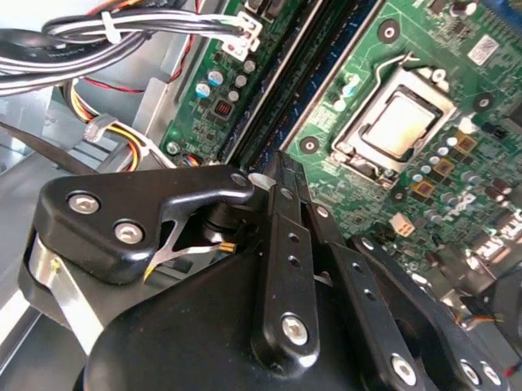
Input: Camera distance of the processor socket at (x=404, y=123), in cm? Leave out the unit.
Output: 19.2
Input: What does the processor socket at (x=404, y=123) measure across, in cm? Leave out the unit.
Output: 6.8
